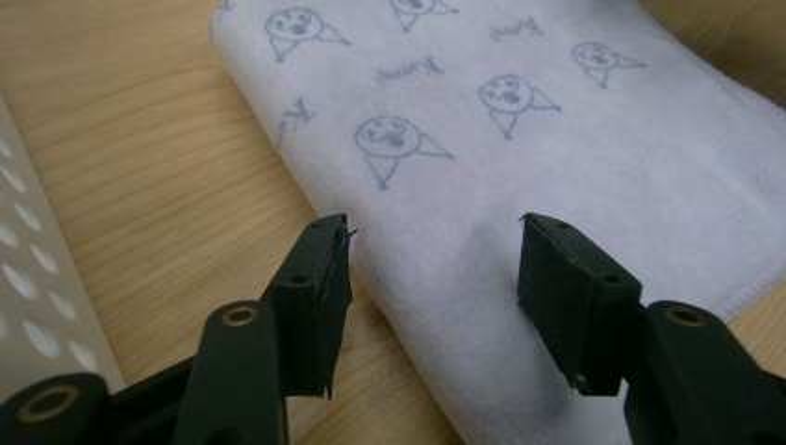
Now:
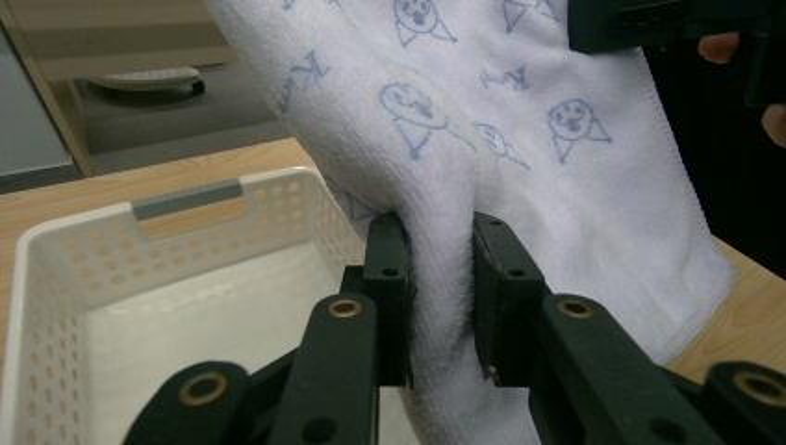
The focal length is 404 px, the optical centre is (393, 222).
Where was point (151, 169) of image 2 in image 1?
out of view
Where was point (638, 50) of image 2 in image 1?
moved
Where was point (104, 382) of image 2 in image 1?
out of view
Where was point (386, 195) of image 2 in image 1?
moved
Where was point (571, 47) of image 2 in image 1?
moved
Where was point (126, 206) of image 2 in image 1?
out of view
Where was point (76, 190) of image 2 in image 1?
out of view
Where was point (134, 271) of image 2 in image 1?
out of view
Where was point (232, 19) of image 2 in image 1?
moved
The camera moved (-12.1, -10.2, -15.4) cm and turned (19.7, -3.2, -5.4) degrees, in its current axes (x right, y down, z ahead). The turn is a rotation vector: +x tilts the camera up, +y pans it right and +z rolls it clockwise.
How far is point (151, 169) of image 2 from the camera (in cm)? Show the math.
In image 1: out of view, so can't triangulate
Depth by eye ≈ 45.5 cm
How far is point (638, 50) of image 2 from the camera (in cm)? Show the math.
In image 1: it moved, so can't triangulate
Depth by eye ≈ 17.3 cm
